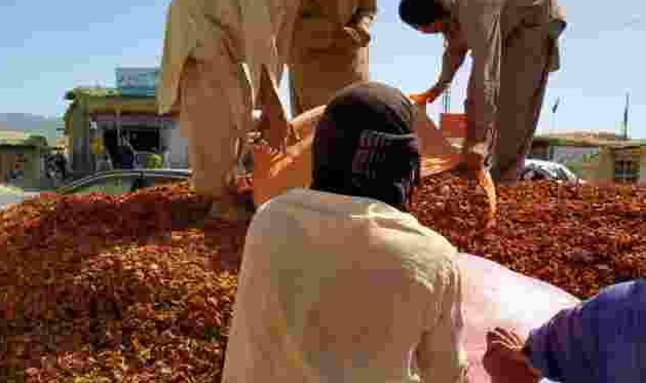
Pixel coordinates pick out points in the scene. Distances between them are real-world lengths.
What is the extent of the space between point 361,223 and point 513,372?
619 mm

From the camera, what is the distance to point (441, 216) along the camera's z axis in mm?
3280

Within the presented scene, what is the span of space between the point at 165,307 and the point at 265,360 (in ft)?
4.72

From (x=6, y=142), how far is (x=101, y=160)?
6.45 m

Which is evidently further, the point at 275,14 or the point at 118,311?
the point at 275,14

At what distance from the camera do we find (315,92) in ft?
14.9

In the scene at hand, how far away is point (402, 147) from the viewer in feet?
4.33

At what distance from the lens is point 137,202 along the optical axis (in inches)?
151

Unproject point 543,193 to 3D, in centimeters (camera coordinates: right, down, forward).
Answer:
(143, 1, 420)

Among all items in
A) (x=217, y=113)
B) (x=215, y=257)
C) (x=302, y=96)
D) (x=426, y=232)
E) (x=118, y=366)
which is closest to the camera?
(x=426, y=232)

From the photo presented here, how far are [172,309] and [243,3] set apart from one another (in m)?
1.49

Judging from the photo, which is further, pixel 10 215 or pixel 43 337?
pixel 10 215

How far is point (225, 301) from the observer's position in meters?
2.65

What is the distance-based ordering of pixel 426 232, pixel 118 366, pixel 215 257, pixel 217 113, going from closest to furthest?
pixel 426 232 → pixel 118 366 → pixel 215 257 → pixel 217 113

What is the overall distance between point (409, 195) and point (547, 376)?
0.48 meters

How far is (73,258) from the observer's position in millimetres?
3005

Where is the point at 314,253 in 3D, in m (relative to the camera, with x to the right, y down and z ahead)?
(-0.01, 0.11, 1.25)

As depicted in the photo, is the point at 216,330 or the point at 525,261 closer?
the point at 216,330

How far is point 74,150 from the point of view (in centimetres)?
2392

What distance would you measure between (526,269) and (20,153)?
88.8 feet

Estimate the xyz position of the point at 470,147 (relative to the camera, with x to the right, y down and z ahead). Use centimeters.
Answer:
(79, -24, 348)

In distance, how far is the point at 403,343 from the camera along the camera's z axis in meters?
1.28

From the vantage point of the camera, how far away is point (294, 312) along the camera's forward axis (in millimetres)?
1246
